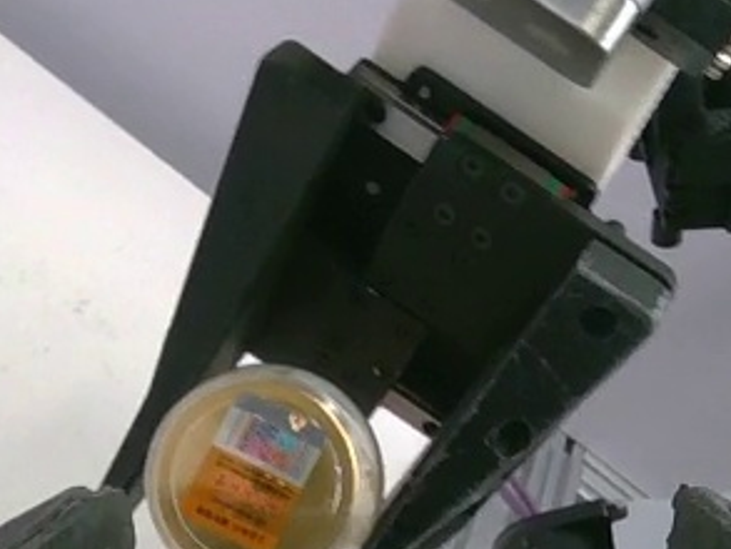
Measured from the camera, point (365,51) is 69.6 cm away.
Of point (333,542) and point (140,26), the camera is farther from point (140,26).
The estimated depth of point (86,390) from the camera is 52.9 cm.
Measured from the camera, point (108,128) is 71.3 cm away.
